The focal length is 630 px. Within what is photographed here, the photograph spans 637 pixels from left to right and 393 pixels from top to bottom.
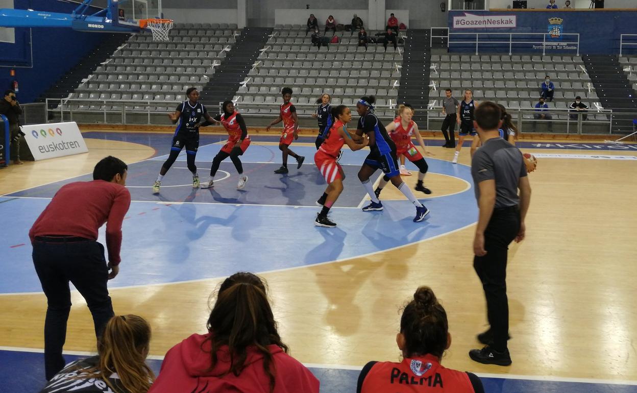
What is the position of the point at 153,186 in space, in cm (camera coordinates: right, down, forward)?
(-307, -19, 1177)

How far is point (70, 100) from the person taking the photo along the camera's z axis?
2580 cm

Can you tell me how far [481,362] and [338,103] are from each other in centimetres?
2067

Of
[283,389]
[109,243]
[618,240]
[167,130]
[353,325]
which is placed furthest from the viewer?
[167,130]

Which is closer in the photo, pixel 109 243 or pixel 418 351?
pixel 418 351

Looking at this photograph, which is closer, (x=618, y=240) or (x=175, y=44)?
(x=618, y=240)

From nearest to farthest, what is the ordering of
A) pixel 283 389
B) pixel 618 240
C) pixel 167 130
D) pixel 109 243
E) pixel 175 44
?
pixel 283 389
pixel 109 243
pixel 618 240
pixel 167 130
pixel 175 44

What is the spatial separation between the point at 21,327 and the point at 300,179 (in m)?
8.64

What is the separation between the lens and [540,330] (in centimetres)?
528

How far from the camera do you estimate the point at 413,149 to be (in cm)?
1113

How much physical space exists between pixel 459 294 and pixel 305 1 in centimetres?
2911

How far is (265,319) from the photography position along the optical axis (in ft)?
8.08

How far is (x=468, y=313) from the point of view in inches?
224

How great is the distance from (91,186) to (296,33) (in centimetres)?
2783

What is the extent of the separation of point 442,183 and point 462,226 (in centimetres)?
395

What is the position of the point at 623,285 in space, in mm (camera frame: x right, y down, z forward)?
(3143, 918, 6492)

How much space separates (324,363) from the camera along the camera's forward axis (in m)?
4.62

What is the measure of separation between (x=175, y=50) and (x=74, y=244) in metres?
27.1

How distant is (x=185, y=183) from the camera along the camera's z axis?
42.1 ft

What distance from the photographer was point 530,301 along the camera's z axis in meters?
6.02

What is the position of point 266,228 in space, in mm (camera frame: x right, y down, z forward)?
(-745, 459, 9055)

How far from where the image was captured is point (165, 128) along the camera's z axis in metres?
25.1

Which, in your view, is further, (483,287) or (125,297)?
(125,297)
